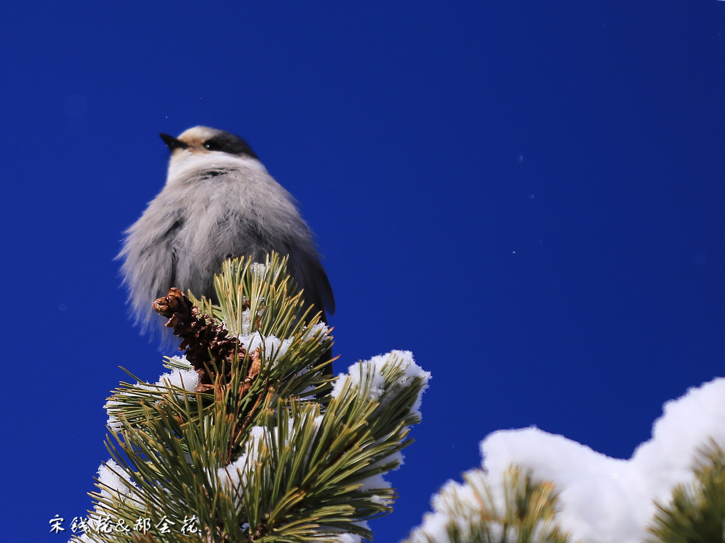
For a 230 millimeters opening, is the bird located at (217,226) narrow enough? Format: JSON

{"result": true}

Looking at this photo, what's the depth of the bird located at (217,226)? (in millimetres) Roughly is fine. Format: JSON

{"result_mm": 458}

